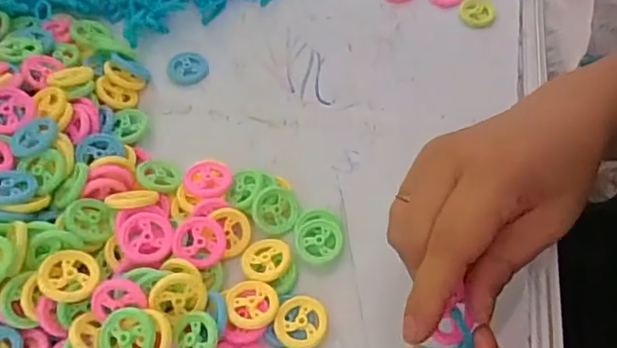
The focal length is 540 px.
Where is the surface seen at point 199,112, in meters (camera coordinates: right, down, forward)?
(-0.080, -0.045, 0.413)

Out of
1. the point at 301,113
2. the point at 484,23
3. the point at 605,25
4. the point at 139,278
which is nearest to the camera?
the point at 139,278

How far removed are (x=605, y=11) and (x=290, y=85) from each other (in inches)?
22.36

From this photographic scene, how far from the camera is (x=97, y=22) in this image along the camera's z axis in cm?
45.8

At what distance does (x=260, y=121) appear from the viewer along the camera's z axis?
0.401 m

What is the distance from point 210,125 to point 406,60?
6.38 inches

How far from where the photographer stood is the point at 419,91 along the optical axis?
16.13 inches

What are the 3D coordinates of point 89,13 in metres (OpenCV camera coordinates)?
(-0.176, -0.130, 0.460)

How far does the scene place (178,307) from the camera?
0.305 metres

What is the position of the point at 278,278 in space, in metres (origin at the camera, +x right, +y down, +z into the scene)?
(-0.017, 0.061, 0.322)

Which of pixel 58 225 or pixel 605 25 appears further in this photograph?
pixel 605 25

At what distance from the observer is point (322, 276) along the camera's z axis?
32.5 centimetres

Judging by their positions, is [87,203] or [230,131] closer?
[87,203]

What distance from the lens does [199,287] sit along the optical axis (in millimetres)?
310

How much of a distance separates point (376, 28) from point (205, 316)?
272 mm

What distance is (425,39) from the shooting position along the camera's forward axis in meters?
0.442

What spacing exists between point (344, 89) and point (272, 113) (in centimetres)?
5.8

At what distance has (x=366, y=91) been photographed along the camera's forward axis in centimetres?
41.1

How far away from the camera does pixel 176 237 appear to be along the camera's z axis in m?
0.326

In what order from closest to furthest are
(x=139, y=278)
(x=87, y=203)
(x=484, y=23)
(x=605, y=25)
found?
(x=139, y=278) < (x=87, y=203) < (x=484, y=23) < (x=605, y=25)

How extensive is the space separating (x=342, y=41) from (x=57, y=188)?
0.235 meters

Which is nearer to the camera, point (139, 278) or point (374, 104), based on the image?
point (139, 278)

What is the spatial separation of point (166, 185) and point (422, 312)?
0.644 feet
